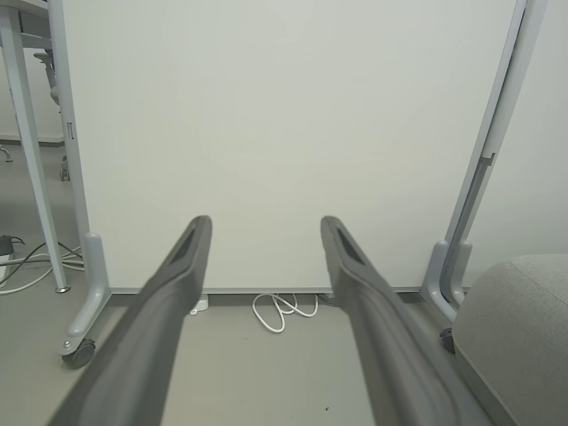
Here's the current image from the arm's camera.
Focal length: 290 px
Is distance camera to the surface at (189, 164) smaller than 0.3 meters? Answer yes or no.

No.

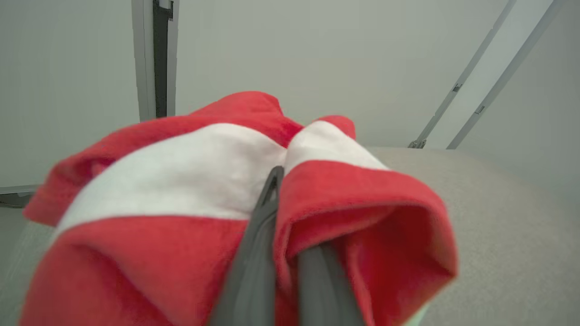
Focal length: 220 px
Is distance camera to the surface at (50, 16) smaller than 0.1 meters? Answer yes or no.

No.

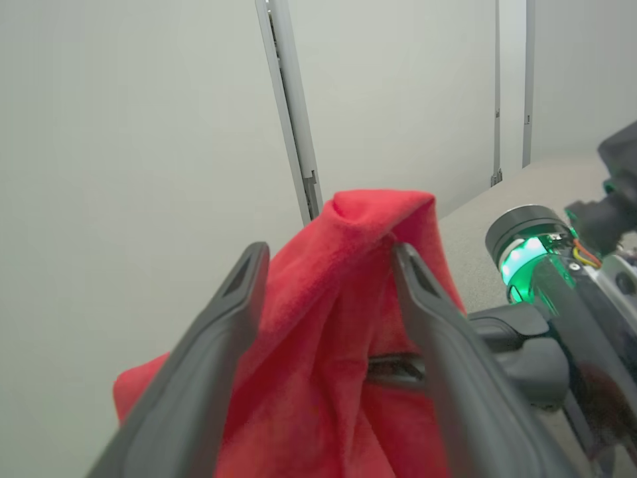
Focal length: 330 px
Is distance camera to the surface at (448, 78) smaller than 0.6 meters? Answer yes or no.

No.

